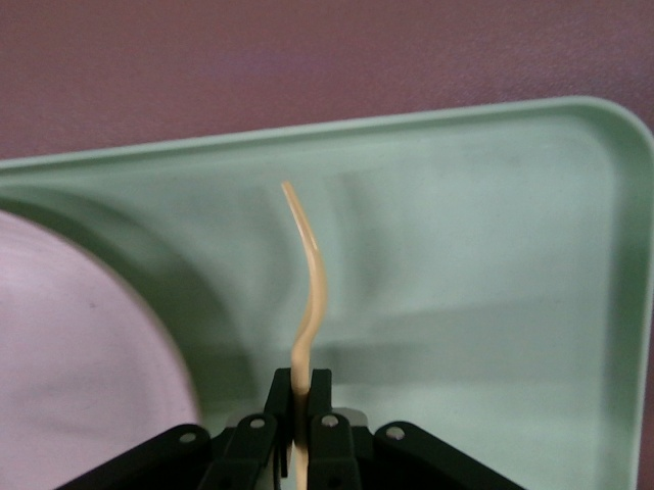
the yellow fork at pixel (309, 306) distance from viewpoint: 16.0 cm
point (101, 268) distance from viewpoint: 15.9 cm
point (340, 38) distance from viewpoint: 14.6 cm
